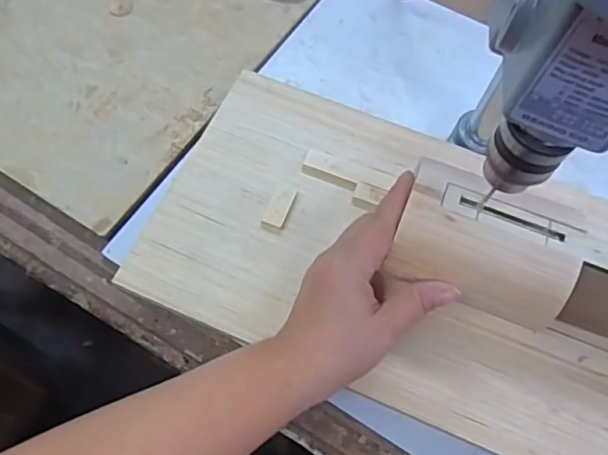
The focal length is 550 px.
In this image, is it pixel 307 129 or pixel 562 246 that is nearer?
pixel 562 246

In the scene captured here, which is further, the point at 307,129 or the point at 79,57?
the point at 79,57

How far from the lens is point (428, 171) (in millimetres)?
330

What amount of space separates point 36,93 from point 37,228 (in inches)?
4.80

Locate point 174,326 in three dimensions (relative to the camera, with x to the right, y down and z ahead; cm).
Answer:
(-9.8, 7.4, 41.2)

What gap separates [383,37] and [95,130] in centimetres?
28.4

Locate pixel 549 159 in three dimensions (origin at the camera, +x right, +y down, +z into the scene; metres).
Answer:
(0.113, -0.032, 0.257)

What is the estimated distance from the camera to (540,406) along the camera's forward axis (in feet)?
1.175

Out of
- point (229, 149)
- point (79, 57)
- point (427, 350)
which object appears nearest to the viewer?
point (427, 350)

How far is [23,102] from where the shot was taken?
45.7 cm

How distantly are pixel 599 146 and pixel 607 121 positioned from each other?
13mm

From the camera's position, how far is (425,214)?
12.52 inches

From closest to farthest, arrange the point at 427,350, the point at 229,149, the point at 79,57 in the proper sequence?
the point at 427,350
the point at 229,149
the point at 79,57

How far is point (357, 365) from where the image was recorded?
309 millimetres

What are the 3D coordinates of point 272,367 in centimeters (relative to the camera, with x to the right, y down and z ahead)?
(-1.8, 7.6, 30.1)

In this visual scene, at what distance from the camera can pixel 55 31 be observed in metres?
0.489

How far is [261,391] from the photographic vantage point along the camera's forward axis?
11.49 inches

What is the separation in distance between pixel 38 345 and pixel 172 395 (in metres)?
0.887

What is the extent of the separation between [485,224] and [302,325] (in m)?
0.119

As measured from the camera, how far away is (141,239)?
38.1cm

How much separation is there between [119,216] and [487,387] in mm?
288

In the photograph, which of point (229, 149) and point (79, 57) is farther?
point (79, 57)

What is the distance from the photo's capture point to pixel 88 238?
42.1 centimetres
